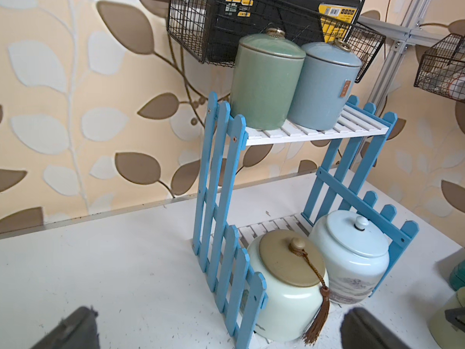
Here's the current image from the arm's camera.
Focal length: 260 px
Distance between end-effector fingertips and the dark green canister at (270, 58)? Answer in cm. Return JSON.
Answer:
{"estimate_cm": 25}
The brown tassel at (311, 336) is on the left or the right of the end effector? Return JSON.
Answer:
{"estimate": "right"}
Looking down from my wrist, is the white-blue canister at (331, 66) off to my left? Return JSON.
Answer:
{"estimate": false}
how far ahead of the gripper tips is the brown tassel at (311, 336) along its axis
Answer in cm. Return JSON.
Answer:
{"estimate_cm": 17}
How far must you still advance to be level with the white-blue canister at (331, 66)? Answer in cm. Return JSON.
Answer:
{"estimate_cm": 27}
